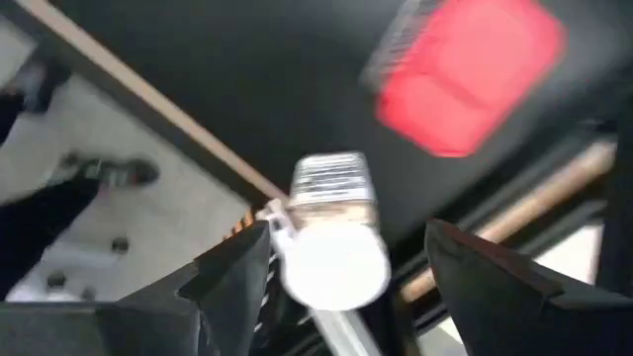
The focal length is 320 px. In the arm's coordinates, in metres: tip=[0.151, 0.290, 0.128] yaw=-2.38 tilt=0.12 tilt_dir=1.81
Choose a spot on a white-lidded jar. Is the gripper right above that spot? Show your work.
White-lidded jar: pixel (331, 248)
Where the gripper would land: (346, 122)
Gap right in the picture ≈ -0.007 m
Gap up in the picture ≈ -0.028 m
Picture right, in the arm's axes = (cos(yaw), sin(yaw)) = (cos(-2.38), sin(-2.38)) = (-0.724, -0.690)
Picture up, in the arm's axes = (-sin(yaw), cos(yaw)) = (0.690, -0.724)
Move = gap right × picture right + gap up × picture up = -0.007 × (-0.724, -0.690) + (-0.028) × (0.690, -0.724) = (-0.014, 0.025) m
New position = tip + move = (0.151, 0.290) + (-0.014, 0.025) = (0.137, 0.315) m
Length of the move = √((-0.014)² + 0.025²) = 0.029 m
Lined up (within 0.02 m)? 0.029 ≥ 0.02, so no
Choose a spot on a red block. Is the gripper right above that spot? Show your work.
Red block: pixel (465, 73)
Where the gripper would land: (346, 122)
Gap right in the picture ≈ 0.046 m
Gap up in the picture ≈ 0.046 m
Picture right, in the arm's axes = (cos(yaw), sin(yaw)) = (cos(-2.38), sin(-2.38)) = (-0.724, -0.690)
Picture up, in the arm's axes = (-sin(yaw), cos(yaw)) = (0.690, -0.724)
Move = gap right × picture right + gap up × picture up = 0.046 × (-0.724, -0.690) + 0.046 × (0.690, -0.724) = (-0.002, -0.065) m
New position = tip + move = (0.151, 0.290) + (-0.002, -0.065) = (0.149, 0.225) m
Length of the move = √((-0.002)² + (-0.065)²) = 0.065 m
Lined up (within 0.02 m)? 0.065 ≥ 0.02, so no
